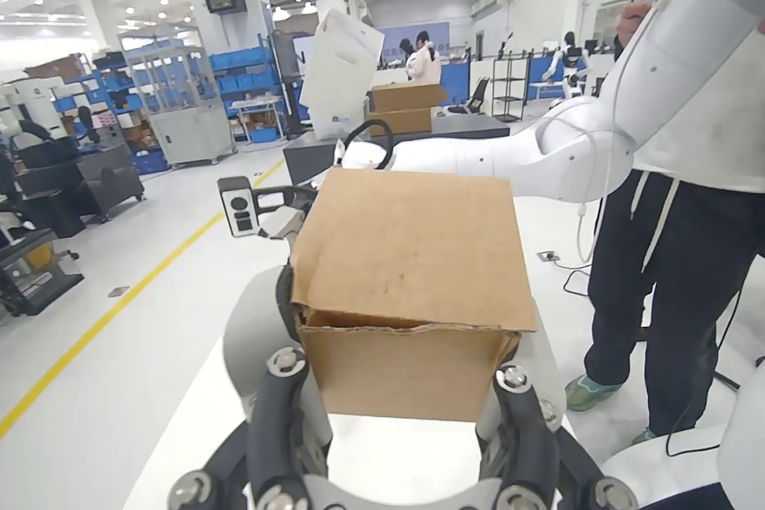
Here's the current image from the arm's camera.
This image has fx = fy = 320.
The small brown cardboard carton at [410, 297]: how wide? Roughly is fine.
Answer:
8 centimeters
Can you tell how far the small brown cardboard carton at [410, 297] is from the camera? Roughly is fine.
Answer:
10 centimeters
